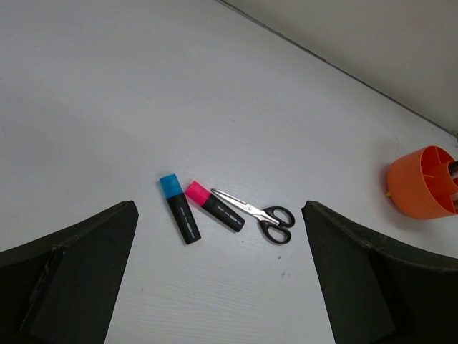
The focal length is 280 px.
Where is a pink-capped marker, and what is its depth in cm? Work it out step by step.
Location: (204, 198)
Edges: (189, 187), (242, 227)
Apparent span = sqrt((242 - 189)^2 + (227 - 187)^2) = 66 px
Physical span ≈ 10.4 cm
Depth = focal length * physical span / apparent span = 280 * 10.4 / 66 = 44.1 cm
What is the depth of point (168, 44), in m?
0.507
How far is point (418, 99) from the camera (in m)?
0.762
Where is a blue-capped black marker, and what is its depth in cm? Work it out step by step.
Location: (170, 185)
Edges: (167, 175), (193, 241)
Apparent span = sqrt((193 - 167)^2 + (241 - 175)^2) = 71 px
Physical span ≈ 10.3 cm
Depth = focal length * physical span / apparent span = 280 * 10.3 / 71 = 40.6 cm
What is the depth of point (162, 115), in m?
0.457
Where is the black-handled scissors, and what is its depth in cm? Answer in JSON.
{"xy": [266, 216], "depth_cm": 47.0}
